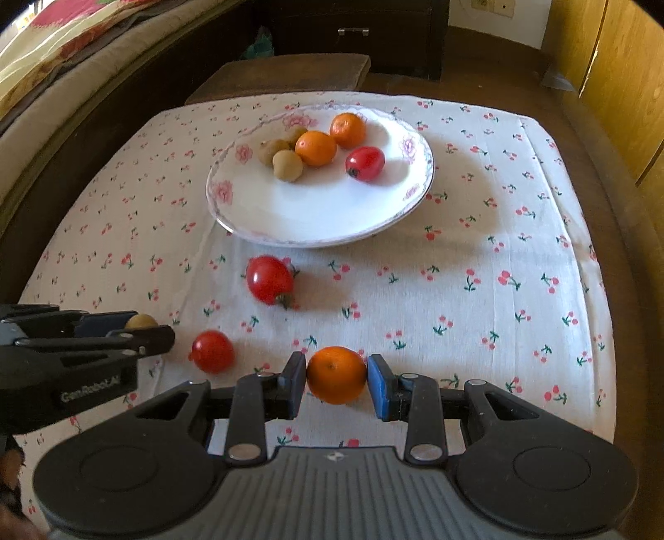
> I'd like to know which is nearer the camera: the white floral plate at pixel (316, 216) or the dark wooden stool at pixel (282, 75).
The white floral plate
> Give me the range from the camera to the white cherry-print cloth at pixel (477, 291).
20 cm
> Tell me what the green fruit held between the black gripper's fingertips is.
The fruit between the fingertips is orange rather than green, and it looks like a small mandarin or orange.
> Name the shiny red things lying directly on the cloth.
Small tomatoes
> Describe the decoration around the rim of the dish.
The rim has pink flowers on a white background.
